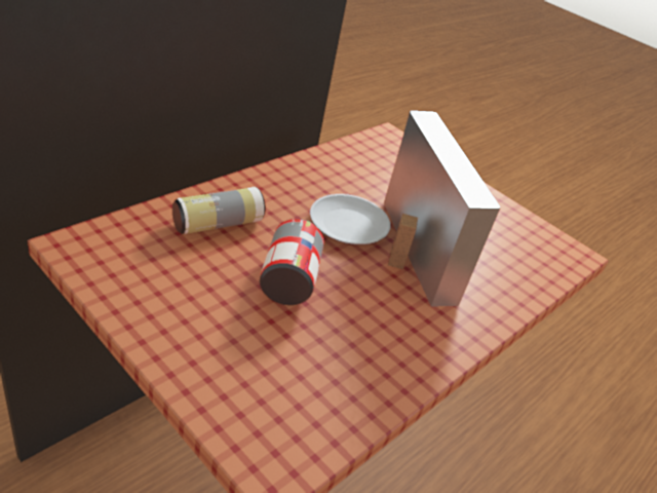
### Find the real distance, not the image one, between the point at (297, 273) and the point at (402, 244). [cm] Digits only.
19.9

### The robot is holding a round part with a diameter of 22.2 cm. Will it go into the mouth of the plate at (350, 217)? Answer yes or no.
no

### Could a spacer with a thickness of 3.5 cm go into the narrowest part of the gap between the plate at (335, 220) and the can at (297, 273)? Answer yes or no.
yes

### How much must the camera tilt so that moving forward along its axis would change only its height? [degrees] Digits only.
52

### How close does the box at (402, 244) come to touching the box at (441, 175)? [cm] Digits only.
0.6

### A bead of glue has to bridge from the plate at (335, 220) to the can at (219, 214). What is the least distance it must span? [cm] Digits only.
7.6

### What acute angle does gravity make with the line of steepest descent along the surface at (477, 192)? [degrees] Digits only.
90

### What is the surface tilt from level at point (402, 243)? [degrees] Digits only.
90

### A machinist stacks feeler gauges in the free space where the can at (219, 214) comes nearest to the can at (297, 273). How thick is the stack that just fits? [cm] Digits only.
6.1

